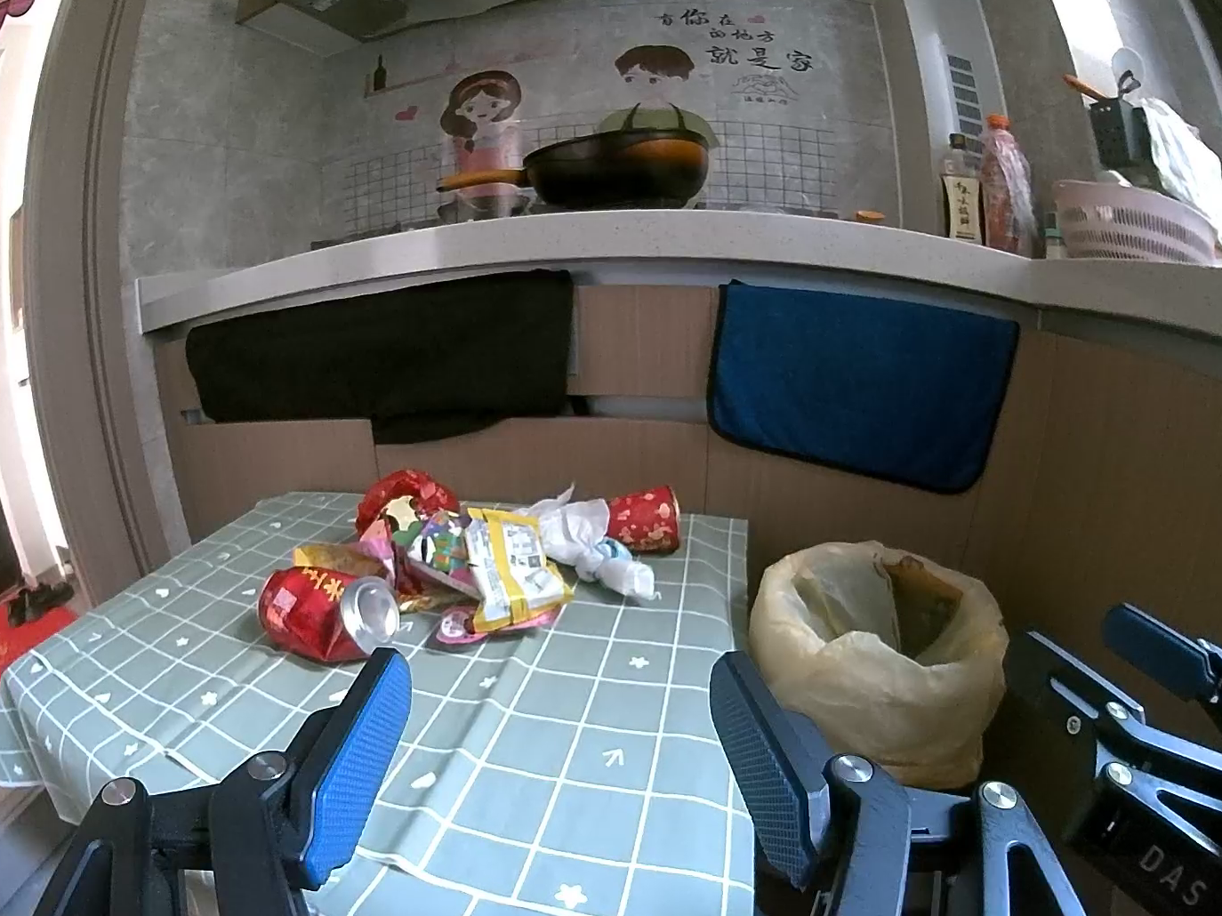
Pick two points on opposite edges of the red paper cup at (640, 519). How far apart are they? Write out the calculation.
Actual size ≈ 6.7 cm
Endpoints: (609, 519), (679, 519)
Apparent size = 679 - 609 = 70 px
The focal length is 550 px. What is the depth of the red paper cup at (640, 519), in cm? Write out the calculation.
Distance from the camera = focal length × actual size / apparent size = 550 × 6.7 / 70 = 52.6 cm
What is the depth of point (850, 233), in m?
0.455
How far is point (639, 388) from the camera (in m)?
0.604
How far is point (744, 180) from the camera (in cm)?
93.0
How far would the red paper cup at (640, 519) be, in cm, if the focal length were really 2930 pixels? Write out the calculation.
Distance from the camera = focal length × actual size / apparent size = 2930 × 6.7 / 70 = 280.4 cm
